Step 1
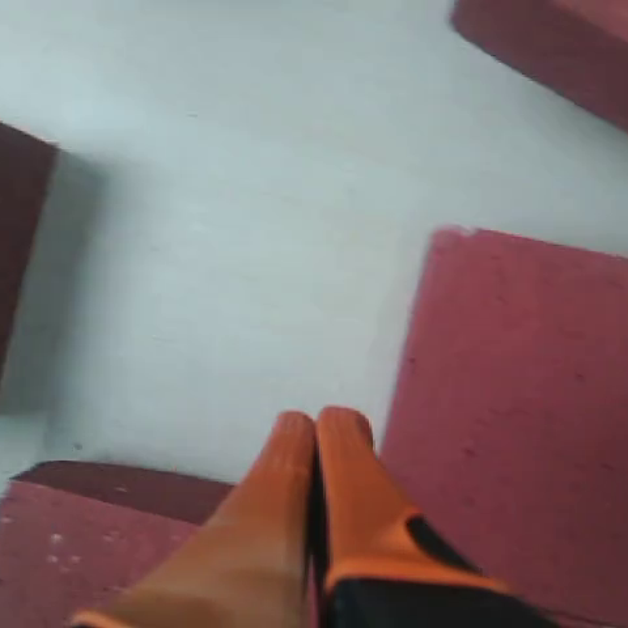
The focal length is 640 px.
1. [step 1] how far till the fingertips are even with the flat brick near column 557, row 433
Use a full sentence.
Along the gripper's pointing direction, the flat brick near column 557, row 433 lies ahead of the fingertips by 7.9 cm.
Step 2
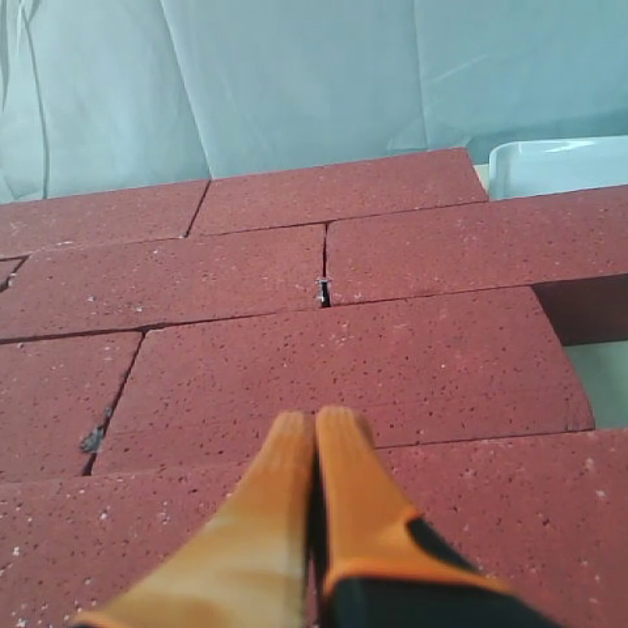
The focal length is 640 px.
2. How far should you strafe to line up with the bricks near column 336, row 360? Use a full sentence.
For the fingers to line up with the bricks near column 336, row 360, the hand should shift 1.2 cm to the right.
